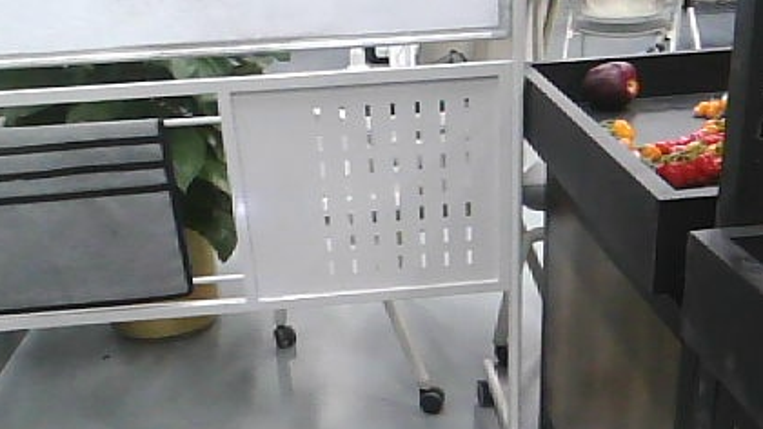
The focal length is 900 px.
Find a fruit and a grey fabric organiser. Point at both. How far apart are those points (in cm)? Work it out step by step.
Fruit: pixel (613, 80), depth ≈ 144.0 cm
Grey fabric organiser: pixel (55, 217), depth ≈ 141.8 cm
Gap in the image plane ≈ 90.8 cm
Depth gap = 144.0 - 141.8 = 2.2 cm
Distance = √(gap in the image plane² + depth gap²) = √(90.8² + 2.2²) = 90.8 cm
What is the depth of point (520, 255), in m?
1.528
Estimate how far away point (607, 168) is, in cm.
102.3
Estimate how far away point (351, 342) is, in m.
2.356
